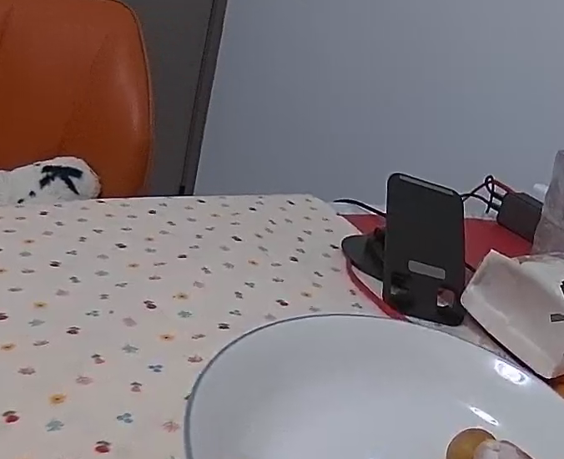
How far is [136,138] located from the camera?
665mm

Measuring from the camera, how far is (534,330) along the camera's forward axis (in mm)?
379

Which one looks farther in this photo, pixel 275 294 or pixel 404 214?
pixel 404 214

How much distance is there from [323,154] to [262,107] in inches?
11.44

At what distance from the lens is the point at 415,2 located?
113.9 centimetres

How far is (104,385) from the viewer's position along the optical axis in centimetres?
28.6

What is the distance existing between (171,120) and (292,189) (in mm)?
532

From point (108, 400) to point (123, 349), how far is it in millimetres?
43

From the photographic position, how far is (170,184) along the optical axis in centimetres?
191.7

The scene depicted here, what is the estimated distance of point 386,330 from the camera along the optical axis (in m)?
0.32

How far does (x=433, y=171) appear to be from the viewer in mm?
1120

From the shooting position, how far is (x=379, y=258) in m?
0.49

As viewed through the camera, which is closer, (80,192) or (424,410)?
(424,410)

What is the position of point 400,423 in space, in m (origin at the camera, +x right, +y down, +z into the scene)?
(0.059, 0.094, 0.293)

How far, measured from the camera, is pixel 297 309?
399 mm

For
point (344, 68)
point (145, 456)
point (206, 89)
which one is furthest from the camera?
point (206, 89)

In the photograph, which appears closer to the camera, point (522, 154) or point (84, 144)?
point (84, 144)

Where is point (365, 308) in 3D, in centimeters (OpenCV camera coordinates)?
(5.7, 5.3, 42.0)

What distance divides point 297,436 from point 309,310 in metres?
0.14

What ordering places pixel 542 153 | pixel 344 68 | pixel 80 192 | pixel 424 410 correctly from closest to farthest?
pixel 424 410, pixel 80 192, pixel 542 153, pixel 344 68

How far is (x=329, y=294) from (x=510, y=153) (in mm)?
669

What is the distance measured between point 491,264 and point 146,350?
9.31 inches

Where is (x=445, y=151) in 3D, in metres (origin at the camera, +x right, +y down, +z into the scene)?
(0.294, -0.147, 1.098)
